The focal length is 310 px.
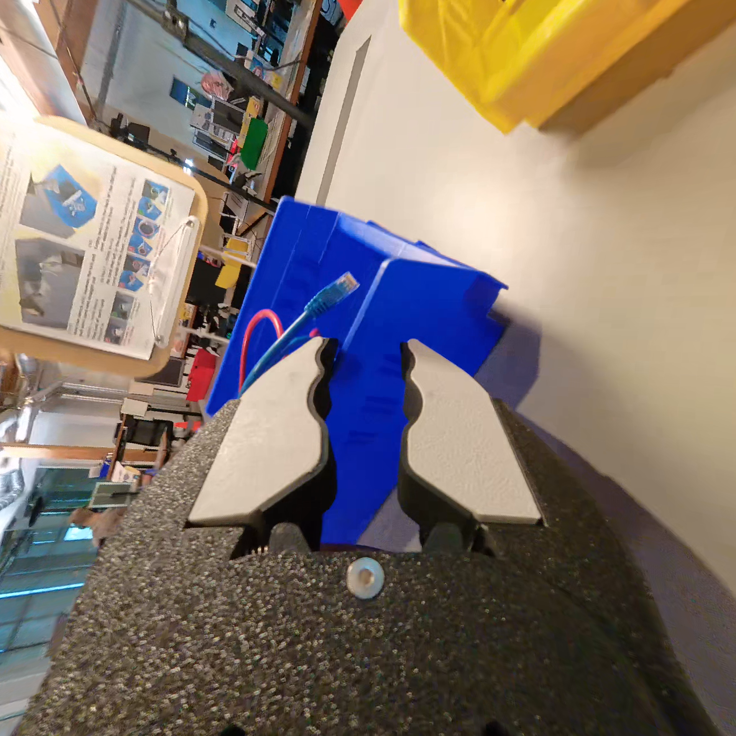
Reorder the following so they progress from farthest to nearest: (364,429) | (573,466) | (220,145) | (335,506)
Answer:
1. (220,145)
2. (335,506)
3. (364,429)
4. (573,466)

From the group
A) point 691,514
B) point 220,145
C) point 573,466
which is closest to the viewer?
point 691,514

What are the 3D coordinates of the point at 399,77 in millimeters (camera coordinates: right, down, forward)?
(37, -342, 364)

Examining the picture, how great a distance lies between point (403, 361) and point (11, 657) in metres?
7.97

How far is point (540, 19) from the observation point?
0.689ft

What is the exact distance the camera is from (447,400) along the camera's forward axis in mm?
93

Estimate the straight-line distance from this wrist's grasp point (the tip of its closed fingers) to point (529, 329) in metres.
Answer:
0.10

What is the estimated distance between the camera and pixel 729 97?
0.12 m

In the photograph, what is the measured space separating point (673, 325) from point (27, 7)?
509.1 centimetres

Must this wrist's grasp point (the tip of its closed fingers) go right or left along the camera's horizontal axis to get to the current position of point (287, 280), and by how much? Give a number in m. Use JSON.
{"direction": "left", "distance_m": 0.081}

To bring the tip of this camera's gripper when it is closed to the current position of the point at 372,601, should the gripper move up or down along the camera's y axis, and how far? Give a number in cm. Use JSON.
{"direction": "down", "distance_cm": 4.6}

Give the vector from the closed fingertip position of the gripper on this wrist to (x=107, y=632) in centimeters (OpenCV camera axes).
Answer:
(-3.9, 5.0, -9.7)

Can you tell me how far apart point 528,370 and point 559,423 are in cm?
3.1

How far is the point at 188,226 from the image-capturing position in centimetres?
47.9

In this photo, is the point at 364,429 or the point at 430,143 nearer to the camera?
the point at 364,429

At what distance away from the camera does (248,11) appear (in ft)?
11.18

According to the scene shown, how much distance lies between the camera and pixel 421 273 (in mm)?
133

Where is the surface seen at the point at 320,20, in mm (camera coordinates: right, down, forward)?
(-260, -1906, 1694)

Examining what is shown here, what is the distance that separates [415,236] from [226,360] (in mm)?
226

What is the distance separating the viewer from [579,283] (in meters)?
0.16

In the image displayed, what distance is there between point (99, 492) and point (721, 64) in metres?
4.29

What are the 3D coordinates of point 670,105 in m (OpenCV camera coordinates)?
(0.138, -0.120, 0.141)

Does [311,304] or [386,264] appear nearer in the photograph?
[386,264]

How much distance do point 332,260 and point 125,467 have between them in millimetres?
5016

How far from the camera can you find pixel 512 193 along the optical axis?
0.20 metres

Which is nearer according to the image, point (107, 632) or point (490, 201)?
point (107, 632)

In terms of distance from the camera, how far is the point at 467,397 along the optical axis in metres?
0.09
